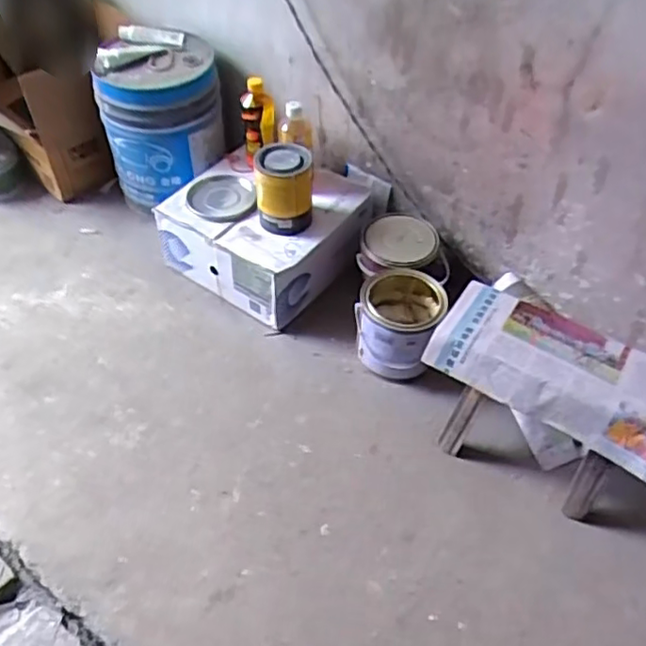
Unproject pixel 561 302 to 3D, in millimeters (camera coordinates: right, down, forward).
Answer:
(452, -38, 1203)

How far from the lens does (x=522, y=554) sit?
1007mm

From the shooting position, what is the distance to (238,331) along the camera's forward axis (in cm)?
127.0

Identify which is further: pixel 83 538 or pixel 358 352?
pixel 358 352

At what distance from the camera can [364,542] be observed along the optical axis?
1008 millimetres

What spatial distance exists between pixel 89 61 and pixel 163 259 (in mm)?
421

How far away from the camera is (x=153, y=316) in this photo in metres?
1.30

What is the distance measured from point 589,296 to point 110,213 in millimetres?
1060

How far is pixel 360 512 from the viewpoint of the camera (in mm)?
1041

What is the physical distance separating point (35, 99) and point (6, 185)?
250 mm

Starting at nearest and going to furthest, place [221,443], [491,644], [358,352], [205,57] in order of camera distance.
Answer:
[491,644]
[221,443]
[358,352]
[205,57]

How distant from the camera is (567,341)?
3.217 feet

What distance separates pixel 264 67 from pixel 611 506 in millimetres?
1104

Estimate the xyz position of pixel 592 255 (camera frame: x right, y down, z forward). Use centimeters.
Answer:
(49.0, -12.2, 115.5)

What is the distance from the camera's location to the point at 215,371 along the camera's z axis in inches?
47.90

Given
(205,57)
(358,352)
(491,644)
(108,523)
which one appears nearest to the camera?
(491,644)

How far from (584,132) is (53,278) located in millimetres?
1079

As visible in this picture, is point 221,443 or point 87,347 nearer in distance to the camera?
point 221,443

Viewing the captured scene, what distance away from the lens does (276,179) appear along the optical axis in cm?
109.8

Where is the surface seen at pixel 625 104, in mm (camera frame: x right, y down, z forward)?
(470, -338, 987)

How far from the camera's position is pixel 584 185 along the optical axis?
1090 millimetres

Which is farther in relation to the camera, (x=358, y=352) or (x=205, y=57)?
(x=205, y=57)

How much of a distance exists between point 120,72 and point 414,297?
0.75m
